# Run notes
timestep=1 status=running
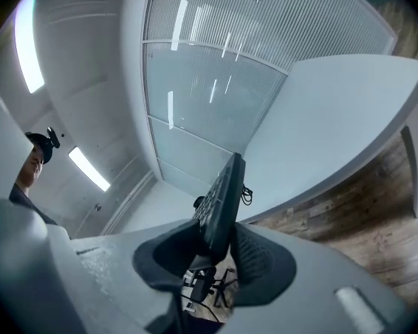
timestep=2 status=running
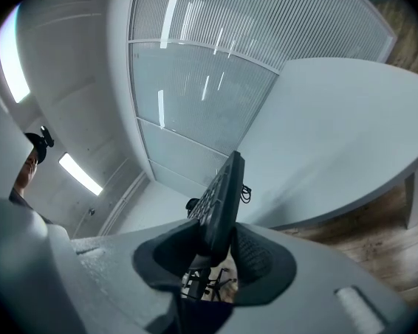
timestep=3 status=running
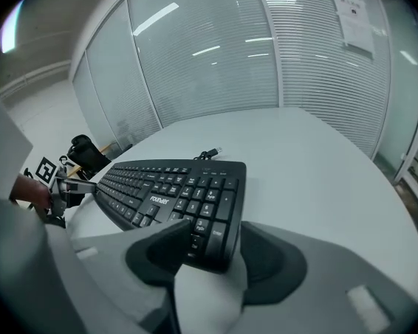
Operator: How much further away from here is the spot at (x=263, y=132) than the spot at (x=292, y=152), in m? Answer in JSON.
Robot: {"result_m": 0.14}
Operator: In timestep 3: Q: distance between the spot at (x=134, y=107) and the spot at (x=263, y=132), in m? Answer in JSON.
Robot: {"result_m": 1.59}
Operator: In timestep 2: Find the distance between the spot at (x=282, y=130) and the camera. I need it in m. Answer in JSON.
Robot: {"result_m": 0.39}
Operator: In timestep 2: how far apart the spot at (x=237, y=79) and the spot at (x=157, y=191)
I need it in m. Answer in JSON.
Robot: {"result_m": 4.00}
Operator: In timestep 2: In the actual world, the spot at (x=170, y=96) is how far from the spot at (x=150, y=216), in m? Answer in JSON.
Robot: {"result_m": 3.64}
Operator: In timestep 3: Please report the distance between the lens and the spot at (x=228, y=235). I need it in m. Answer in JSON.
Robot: {"result_m": 0.11}
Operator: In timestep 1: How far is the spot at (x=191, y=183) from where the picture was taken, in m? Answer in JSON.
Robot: {"result_m": 3.15}
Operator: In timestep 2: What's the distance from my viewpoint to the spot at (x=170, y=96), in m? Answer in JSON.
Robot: {"result_m": 1.31}
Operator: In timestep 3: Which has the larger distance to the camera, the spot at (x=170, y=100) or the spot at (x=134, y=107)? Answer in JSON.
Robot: {"result": "spot at (x=134, y=107)"}
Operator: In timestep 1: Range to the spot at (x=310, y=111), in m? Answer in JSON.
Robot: {"result_m": 0.30}
